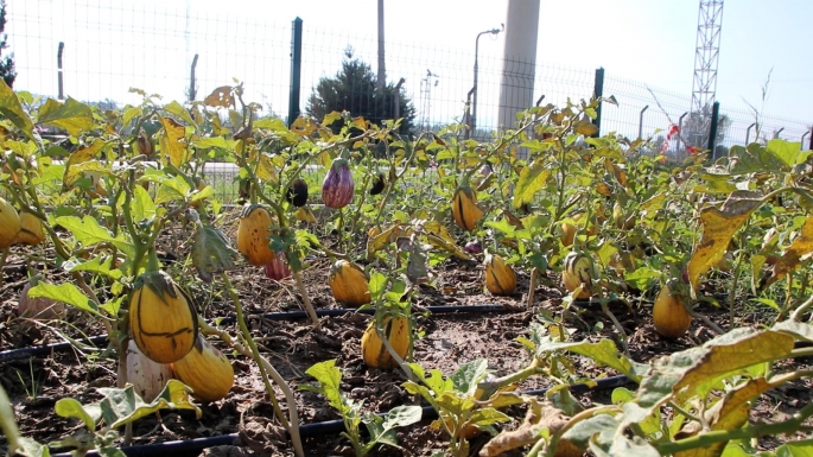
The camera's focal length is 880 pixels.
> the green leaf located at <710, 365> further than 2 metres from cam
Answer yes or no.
No
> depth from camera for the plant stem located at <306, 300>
Roughly 1.68 metres from the viewpoint.
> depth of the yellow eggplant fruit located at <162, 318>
Maybe 1.27 metres.
